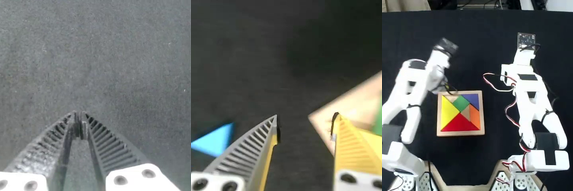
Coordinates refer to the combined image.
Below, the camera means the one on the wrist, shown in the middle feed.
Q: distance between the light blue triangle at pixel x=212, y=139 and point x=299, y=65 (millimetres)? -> 106 mm
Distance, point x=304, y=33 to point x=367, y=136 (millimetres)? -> 98 mm
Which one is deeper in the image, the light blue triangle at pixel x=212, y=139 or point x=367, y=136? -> the light blue triangle at pixel x=212, y=139
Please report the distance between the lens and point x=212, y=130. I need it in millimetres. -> 175 mm
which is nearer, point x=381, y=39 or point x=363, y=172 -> point x=363, y=172
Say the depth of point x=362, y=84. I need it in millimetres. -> 148 mm
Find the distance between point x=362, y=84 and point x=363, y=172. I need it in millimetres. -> 89 mm
